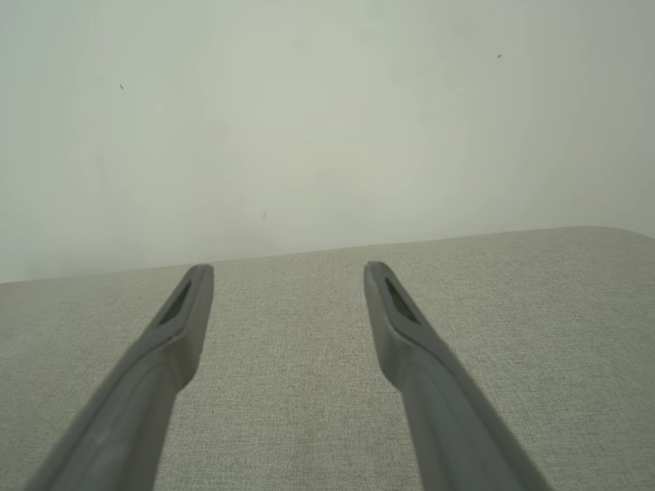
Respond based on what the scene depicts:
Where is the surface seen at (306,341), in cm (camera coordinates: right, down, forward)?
(-1.8, 8.1, 31.4)

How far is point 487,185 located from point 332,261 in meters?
0.336

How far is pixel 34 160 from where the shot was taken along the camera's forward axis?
0.645 metres

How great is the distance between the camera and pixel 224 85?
1.940 feet

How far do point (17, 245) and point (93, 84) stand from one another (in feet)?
1.242

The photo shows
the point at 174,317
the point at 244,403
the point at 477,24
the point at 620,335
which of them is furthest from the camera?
the point at 477,24

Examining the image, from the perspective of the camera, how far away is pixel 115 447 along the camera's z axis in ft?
0.191

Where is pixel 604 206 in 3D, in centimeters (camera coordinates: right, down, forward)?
(45.6, -6.3, 64.4)

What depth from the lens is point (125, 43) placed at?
1.878ft

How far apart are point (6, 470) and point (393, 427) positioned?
26.4 cm

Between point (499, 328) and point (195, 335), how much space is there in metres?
0.281

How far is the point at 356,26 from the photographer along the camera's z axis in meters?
0.560

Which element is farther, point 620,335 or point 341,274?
point 341,274

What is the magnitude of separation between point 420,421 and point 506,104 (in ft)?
2.067

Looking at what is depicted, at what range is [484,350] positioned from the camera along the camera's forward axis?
11.25 inches

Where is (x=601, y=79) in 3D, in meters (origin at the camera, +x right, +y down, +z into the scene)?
(0.401, -0.244, 0.578)

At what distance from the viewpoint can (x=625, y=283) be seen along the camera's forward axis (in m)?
0.356

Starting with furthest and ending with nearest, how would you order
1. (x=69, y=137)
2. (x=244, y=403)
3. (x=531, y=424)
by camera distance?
1. (x=69, y=137)
2. (x=244, y=403)
3. (x=531, y=424)

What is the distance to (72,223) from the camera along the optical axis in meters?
0.689

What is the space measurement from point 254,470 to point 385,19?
0.585 m

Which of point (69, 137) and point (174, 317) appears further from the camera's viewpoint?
point (69, 137)

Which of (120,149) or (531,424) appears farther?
(120,149)

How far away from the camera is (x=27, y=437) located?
9.87 inches
